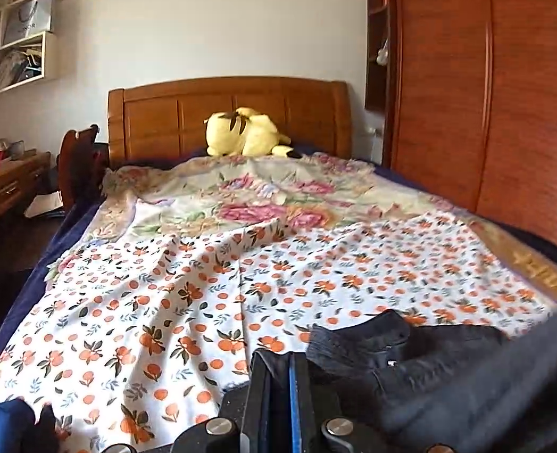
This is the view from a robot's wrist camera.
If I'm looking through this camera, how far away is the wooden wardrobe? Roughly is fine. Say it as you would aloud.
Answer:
Thirty-two inches.
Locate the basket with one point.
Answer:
Not in view.
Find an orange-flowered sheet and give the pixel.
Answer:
(182, 297)
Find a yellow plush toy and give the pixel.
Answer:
(247, 133)
